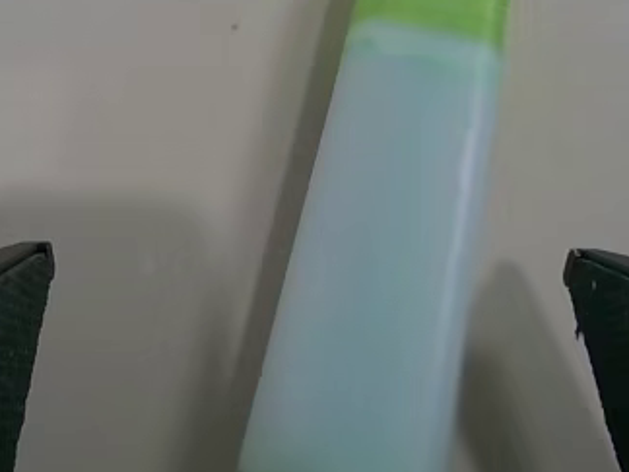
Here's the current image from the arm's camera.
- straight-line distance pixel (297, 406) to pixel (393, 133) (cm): 3.9
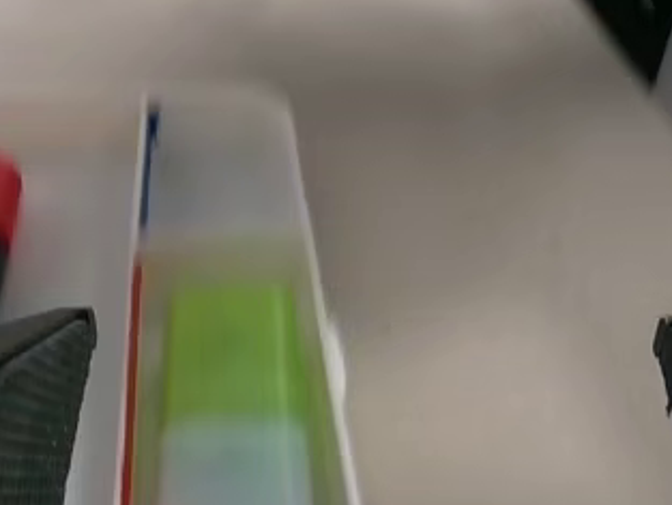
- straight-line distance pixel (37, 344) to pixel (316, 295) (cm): 9.2
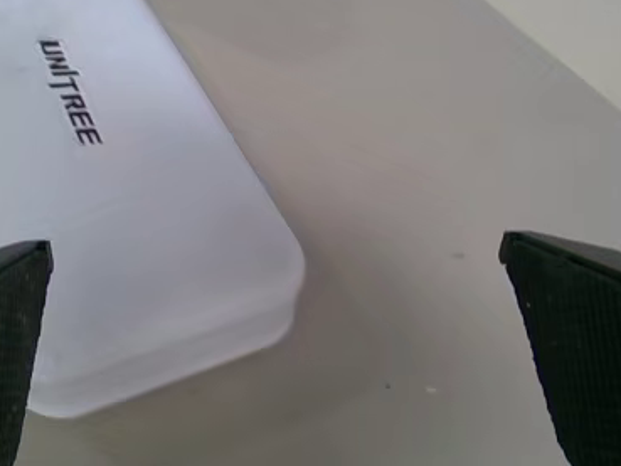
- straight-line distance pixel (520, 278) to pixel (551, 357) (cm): 1.4
